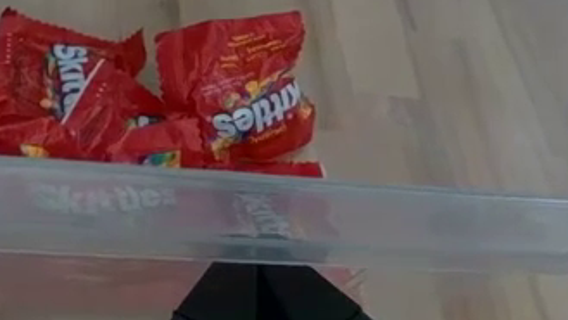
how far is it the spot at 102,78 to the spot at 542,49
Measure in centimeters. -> Approximately 28.0 centimeters
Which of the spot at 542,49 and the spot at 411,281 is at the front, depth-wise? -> The spot at 411,281
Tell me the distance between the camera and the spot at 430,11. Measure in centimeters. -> Approximately 36.9 centimeters
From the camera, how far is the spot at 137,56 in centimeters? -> Approximately 25.7 centimeters
